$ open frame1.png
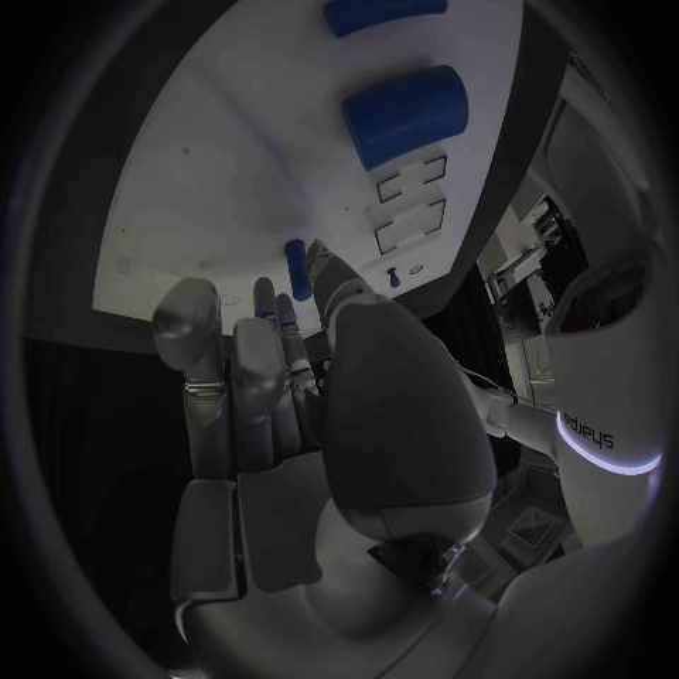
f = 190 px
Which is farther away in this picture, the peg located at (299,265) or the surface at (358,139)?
the peg located at (299,265)

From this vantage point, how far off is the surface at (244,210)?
10.1 centimetres

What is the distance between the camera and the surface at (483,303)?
115.5 centimetres

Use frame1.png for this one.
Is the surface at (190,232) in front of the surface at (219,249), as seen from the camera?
yes

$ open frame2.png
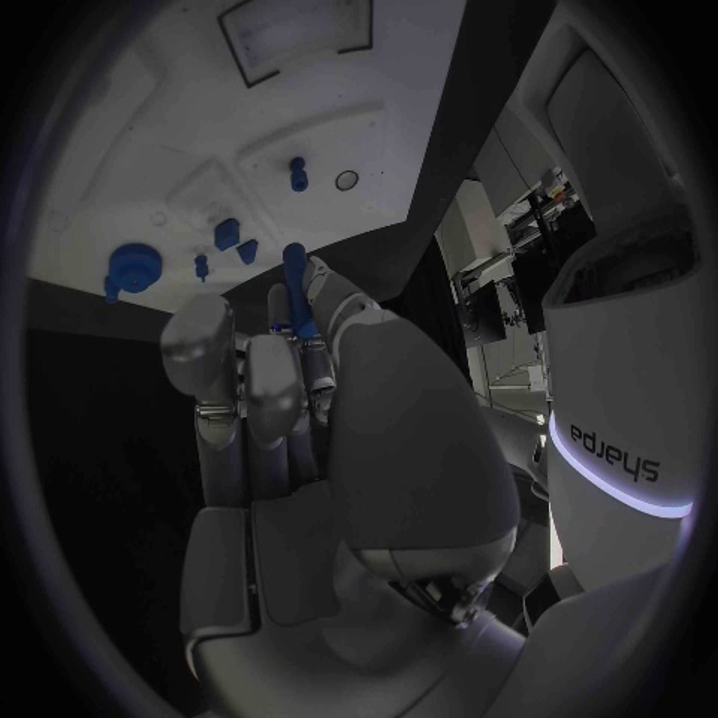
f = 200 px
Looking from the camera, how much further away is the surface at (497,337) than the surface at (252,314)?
86.4 centimetres

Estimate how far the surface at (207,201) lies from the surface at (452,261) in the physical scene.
155.4 centimetres

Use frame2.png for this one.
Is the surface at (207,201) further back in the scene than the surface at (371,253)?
no

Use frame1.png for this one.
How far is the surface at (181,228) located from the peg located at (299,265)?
8.5 centimetres

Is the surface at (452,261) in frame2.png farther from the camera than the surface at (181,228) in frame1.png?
yes

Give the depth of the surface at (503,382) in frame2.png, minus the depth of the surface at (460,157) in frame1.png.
320.6 centimetres

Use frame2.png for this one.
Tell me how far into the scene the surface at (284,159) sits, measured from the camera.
11.9 centimetres

